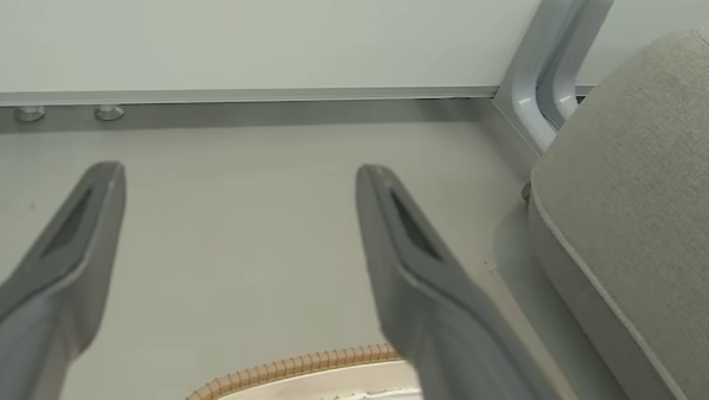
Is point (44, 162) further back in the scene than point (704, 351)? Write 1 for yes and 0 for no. 1
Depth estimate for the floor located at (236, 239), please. about 65.7 cm
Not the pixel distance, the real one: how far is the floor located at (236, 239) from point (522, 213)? about 38.6 cm
